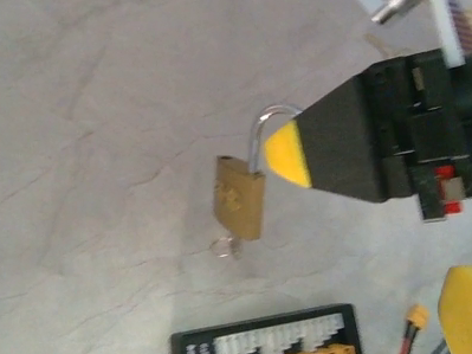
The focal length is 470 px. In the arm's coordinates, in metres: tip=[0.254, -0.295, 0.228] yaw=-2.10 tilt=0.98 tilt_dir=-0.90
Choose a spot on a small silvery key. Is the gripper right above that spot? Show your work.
Small silvery key: pixel (225, 246)
Spot straight below the gripper: (28, 318)
Gap right in the image ≈ 0.128 m
Gap up in the image ≈ 0.049 m
Image right, in the arm's axes = (cos(yaw), sin(yaw)) = (cos(-2.10), sin(-2.10)) = (-0.505, -0.863)
Image up, in the arm's axes = (-sin(yaw), cos(yaw)) = (0.863, -0.505)
Move = gap right × image right + gap up × image up = 0.128 × (-0.505, -0.863) + 0.049 × (0.863, -0.505) = (-0.022, -0.135) m
New position = tip + move = (0.254, -0.295) + (-0.022, -0.135) = (0.232, -0.430) m
Distance to move = √((-0.022)² + (-0.135)²) = 0.137 m
Lined up (within 0.02 m)? 0.137 ≥ 0.02, so no
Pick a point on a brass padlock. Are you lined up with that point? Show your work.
Brass padlock: pixel (239, 197)
Spot straight below the gripper: (28, 318)
Gap right in the image ≈ 0.101 m
Gap up in the image ≈ 0.067 m
Image right, in the arm's axes = (cos(yaw), sin(yaw)) = (cos(-2.10), sin(-2.10)) = (-0.505, -0.863)
Image up, in the arm's axes = (-sin(yaw), cos(yaw)) = (0.863, -0.505)
Move = gap right × image right + gap up × image up = 0.101 × (-0.505, -0.863) + 0.067 × (0.863, -0.505) = (0.007, -0.121) m
New position = tip + move = (0.254, -0.295) + (0.007, -0.121) = (0.261, -0.416) m
Distance to move = √(0.007² + (-0.121)²) = 0.121 m
Lined up (within 0.02 m)? 0.121 ≥ 0.02, so no
